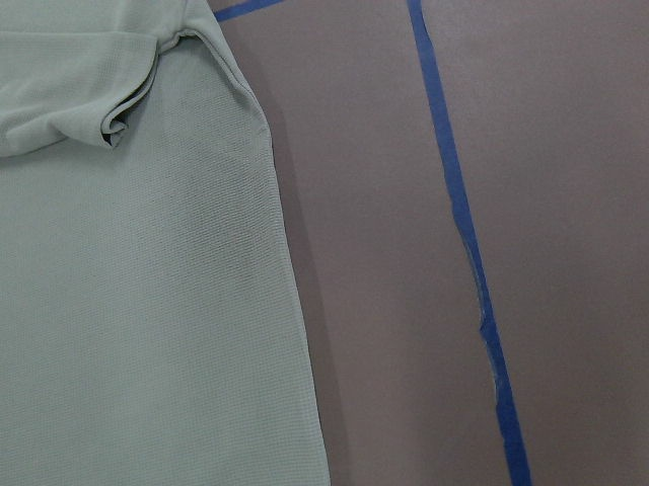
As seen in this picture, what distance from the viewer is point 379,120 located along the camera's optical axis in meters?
0.300

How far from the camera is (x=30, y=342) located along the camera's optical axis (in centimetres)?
33.0

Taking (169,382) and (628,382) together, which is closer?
(628,382)

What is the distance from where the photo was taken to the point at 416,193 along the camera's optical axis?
28.4 cm

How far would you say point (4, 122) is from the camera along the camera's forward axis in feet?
1.192

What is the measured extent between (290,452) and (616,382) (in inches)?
6.93

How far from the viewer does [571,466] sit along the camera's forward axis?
235mm

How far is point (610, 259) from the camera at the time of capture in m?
0.250

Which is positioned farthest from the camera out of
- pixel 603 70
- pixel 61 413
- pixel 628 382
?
pixel 61 413

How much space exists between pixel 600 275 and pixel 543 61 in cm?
13.2

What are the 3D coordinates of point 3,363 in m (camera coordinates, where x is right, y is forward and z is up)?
(-0.229, 0.331, -0.087)

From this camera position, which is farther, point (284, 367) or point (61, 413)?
point (61, 413)

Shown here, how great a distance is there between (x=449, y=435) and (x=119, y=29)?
14.75 inches

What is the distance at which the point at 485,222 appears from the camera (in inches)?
10.65

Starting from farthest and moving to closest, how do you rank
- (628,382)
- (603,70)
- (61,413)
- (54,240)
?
1. (54,240)
2. (61,413)
3. (603,70)
4. (628,382)

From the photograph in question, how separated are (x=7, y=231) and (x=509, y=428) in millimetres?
371

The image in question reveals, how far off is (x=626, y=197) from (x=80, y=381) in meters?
0.353

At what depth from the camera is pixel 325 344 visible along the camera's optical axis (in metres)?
0.279

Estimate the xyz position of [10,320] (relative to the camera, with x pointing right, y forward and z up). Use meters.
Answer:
(-0.228, 0.338, -0.057)

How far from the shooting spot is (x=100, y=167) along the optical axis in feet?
1.139

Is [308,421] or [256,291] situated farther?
[256,291]

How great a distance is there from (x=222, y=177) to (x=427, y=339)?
0.170 metres

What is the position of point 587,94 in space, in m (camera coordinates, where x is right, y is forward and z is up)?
(0.152, 0.271, 0.085)
